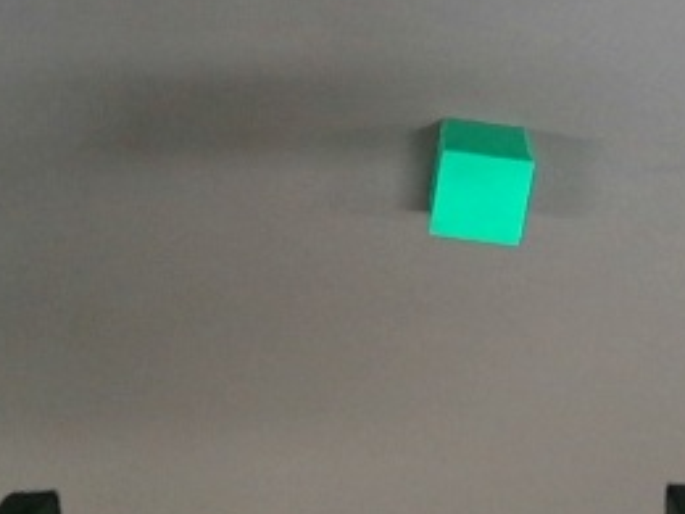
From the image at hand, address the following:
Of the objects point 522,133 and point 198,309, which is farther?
point 198,309

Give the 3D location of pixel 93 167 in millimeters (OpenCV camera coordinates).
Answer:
(-103, -38, 432)

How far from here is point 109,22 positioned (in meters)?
0.403

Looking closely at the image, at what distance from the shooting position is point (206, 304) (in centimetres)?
45.7

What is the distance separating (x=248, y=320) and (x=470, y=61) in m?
0.151

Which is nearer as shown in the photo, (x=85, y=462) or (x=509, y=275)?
(x=509, y=275)

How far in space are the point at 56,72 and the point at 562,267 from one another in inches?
8.82

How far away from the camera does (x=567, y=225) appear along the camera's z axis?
1.395 feet

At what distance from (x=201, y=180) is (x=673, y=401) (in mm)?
231

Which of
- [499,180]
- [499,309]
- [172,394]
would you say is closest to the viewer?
[499,180]

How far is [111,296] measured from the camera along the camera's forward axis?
0.460 m

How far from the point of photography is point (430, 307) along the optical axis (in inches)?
17.67

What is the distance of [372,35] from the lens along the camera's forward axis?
0.396 metres

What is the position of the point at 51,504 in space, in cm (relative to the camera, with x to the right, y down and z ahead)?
(-4.2, 3.6, 15.8)

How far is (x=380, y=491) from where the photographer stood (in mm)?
496

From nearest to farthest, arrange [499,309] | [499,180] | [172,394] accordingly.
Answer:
[499,180] → [499,309] → [172,394]

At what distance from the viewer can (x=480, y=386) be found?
18.31 inches

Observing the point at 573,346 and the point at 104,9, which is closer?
the point at 104,9

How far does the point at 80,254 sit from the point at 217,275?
59 mm

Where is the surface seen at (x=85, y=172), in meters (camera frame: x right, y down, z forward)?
(-0.106, -0.036, 0.433)

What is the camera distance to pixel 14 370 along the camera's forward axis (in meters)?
0.481

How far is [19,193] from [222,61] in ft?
0.349

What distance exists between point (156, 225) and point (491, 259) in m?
0.143
